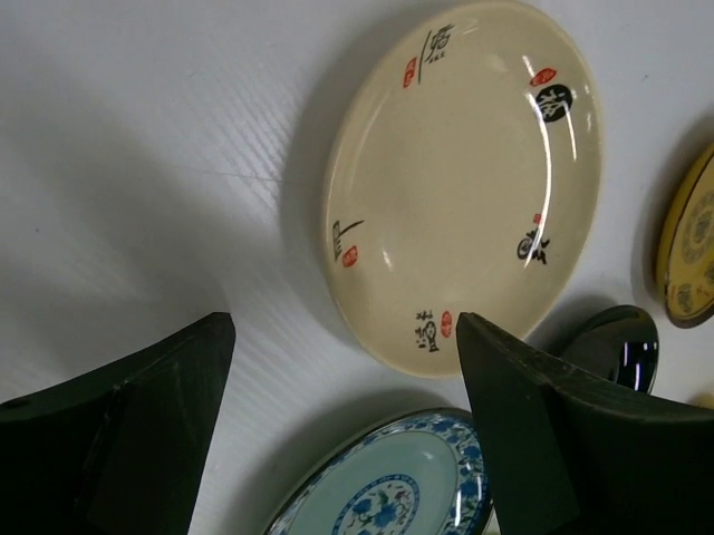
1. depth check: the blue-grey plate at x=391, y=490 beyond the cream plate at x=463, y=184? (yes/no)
Yes
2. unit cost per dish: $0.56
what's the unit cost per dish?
The unit cost is $0.56 per dish.
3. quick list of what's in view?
cream plate, blue patterned plate, yellow patterned dish, shiny black item, gripper fingers
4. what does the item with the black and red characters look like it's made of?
glazed ceramic
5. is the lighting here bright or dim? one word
Dim
